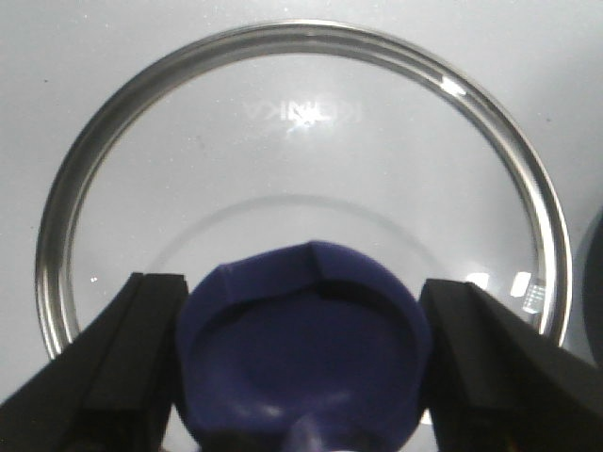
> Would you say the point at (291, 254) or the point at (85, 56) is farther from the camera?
the point at (85, 56)
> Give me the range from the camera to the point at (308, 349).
about 9.0 cm
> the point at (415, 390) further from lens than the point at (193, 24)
no
